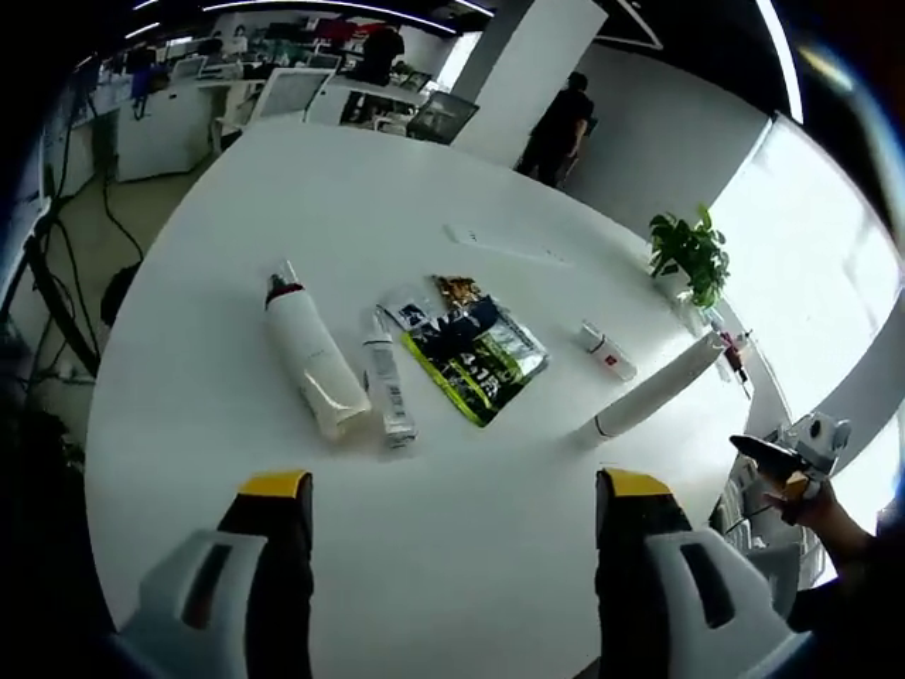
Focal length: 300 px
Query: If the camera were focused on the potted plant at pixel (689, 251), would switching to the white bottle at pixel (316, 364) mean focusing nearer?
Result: yes
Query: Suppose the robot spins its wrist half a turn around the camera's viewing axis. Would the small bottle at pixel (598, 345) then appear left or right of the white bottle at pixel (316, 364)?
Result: left
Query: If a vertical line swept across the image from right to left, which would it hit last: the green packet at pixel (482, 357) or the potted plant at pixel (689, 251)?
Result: the green packet
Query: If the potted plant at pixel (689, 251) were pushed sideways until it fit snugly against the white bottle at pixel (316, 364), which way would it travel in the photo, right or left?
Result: left
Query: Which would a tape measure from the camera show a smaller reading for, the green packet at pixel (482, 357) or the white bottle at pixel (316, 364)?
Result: the white bottle
